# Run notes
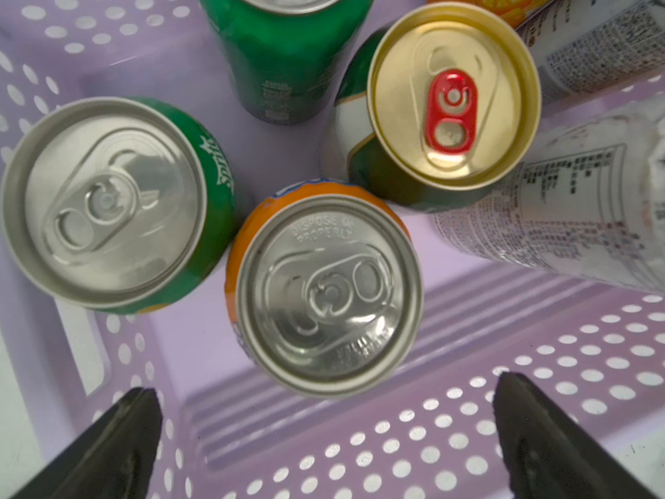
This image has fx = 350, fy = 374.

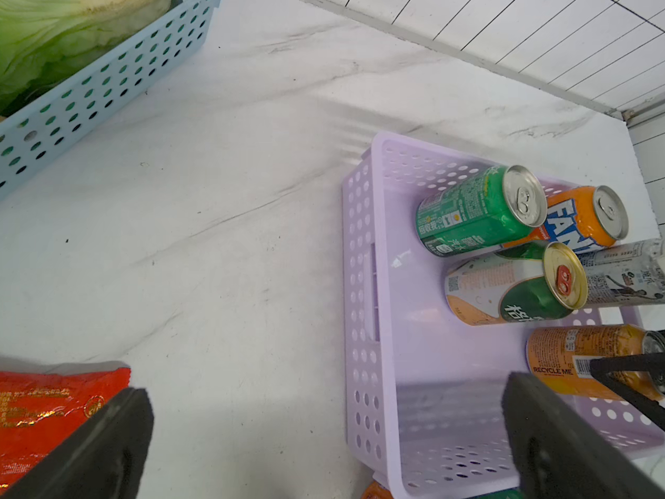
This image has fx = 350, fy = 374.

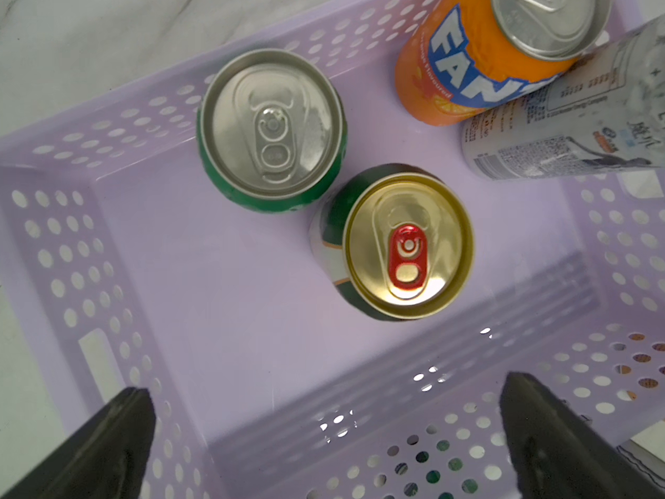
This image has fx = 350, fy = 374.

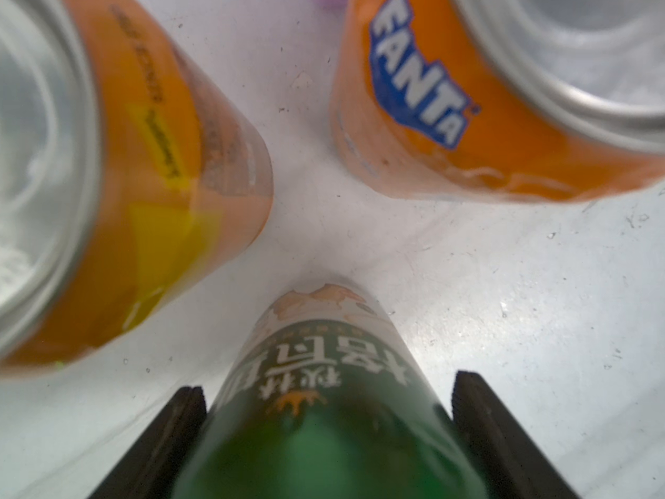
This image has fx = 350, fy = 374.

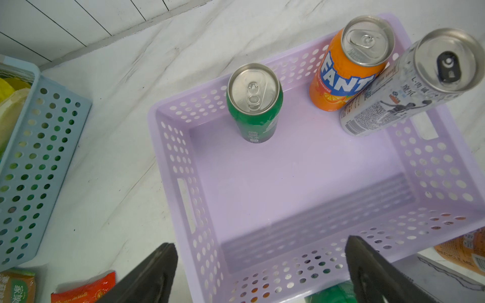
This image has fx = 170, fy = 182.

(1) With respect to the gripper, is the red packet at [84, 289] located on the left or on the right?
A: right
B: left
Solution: B
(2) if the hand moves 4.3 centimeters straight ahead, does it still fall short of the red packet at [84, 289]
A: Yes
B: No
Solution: A
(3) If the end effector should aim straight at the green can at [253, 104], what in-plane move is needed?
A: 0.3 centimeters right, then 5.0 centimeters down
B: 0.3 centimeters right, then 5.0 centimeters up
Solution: B
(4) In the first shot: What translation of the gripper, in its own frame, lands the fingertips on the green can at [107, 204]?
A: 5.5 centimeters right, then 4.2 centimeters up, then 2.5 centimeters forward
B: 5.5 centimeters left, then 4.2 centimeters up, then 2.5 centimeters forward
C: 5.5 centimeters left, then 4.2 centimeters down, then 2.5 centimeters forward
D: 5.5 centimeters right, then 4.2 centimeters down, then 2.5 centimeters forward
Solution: B
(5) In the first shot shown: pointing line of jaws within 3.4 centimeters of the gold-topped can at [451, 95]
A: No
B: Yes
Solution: A
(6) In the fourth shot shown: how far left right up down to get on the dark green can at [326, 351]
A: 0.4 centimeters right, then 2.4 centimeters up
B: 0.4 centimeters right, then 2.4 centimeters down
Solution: A
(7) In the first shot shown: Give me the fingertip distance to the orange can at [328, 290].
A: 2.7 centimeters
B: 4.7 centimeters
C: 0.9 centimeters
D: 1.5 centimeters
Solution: A
